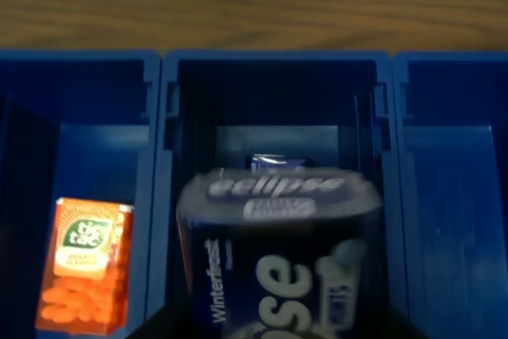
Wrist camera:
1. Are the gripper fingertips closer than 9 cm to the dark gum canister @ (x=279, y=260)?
Yes
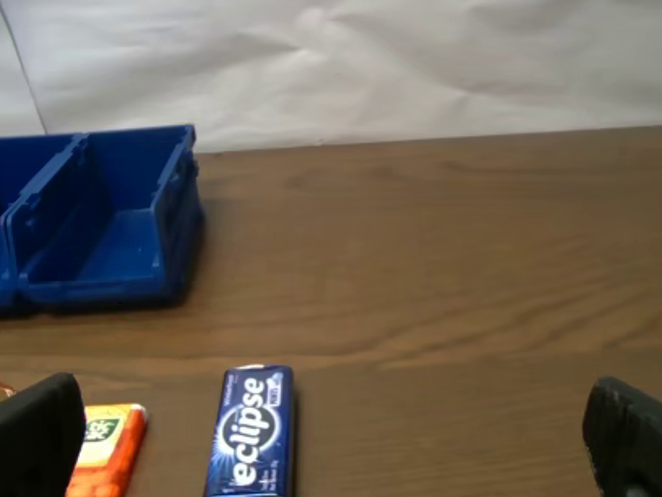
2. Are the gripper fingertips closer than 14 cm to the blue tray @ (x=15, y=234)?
No
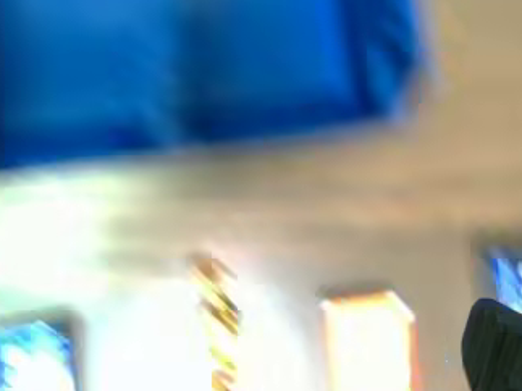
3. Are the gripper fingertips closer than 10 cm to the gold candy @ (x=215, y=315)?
No
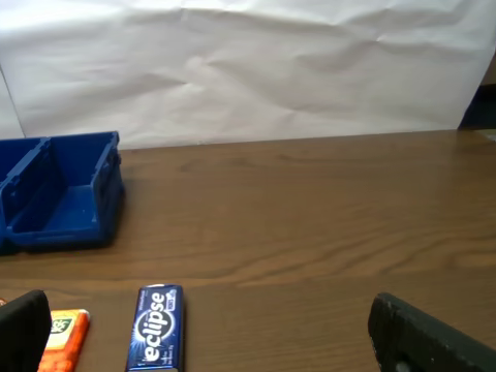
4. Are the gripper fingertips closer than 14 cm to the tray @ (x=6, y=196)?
No
